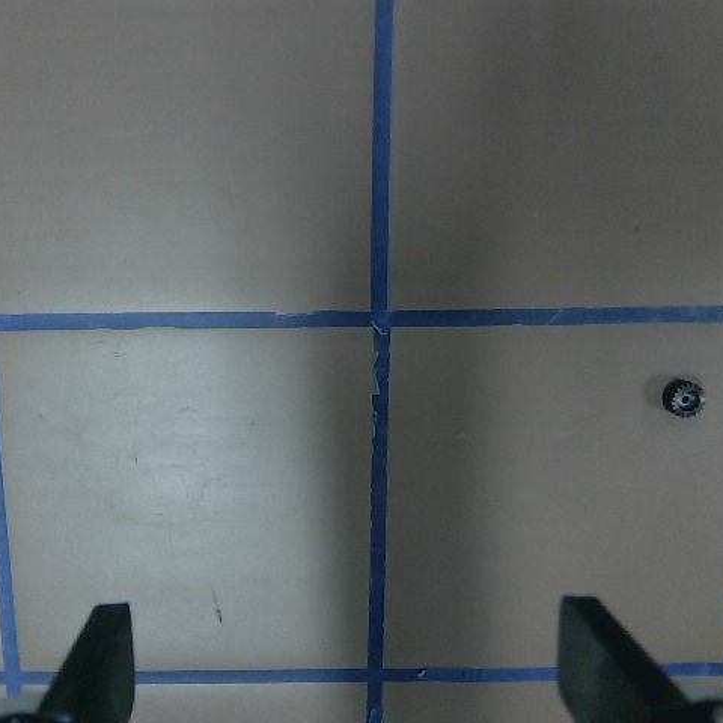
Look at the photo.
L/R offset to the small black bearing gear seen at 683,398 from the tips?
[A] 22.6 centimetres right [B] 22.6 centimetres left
A
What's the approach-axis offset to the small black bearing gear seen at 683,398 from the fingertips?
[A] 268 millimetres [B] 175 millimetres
A
